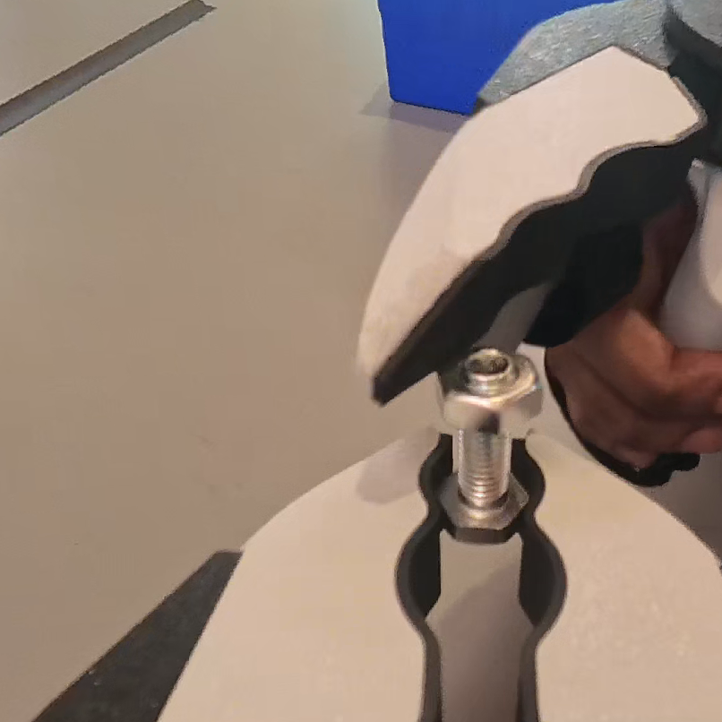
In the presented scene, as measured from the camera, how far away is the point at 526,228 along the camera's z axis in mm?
110

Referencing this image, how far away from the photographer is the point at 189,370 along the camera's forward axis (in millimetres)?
313

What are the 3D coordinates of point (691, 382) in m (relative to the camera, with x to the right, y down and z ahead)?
(0.081, 0.006, 0.164)

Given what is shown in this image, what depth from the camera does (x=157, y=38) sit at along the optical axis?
59.5cm

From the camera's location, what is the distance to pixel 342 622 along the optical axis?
8.1cm

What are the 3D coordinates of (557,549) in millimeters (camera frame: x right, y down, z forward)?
(27, 26, 90)

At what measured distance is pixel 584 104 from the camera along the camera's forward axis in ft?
0.43

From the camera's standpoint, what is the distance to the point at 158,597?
229 millimetres

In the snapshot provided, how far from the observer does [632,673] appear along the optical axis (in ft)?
0.23

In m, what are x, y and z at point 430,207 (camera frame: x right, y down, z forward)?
(0.012, -0.021, 0.113)

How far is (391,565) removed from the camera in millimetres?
90

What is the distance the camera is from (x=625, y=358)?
17.1cm
